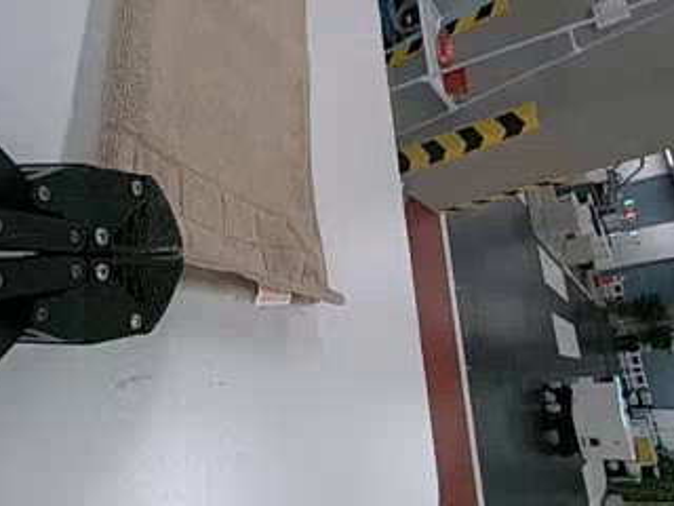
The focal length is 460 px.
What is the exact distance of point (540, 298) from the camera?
223.47 inches

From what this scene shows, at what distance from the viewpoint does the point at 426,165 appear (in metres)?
2.333

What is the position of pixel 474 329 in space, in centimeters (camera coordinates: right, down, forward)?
(97.7, 54.4, 323.8)

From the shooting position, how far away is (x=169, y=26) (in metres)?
0.276

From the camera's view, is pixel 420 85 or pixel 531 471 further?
pixel 531 471

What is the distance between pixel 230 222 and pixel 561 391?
504.1 centimetres

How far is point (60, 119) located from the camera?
0.742ft

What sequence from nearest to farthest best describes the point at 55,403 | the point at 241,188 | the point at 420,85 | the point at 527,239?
the point at 55,403 < the point at 241,188 < the point at 420,85 < the point at 527,239

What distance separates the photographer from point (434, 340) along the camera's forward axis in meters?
2.606

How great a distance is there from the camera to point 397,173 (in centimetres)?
51.7

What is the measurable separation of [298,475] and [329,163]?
10.03 inches

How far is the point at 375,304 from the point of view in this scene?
416 millimetres

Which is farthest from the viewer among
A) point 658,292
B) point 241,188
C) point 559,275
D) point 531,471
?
point 658,292

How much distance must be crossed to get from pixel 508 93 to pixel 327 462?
211.6cm

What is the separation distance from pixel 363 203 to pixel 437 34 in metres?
1.999

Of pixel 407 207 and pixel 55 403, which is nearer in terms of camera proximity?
pixel 55 403

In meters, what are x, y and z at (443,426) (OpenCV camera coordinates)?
(0.569, 0.928, 2.441)

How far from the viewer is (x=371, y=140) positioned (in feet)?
1.617

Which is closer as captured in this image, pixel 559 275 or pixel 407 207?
pixel 407 207

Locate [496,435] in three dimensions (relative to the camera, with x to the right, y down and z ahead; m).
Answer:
(1.102, 1.262, 3.161)

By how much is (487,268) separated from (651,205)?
11236 millimetres

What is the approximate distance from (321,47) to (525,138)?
1.976 m

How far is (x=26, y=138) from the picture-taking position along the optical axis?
21.1 cm
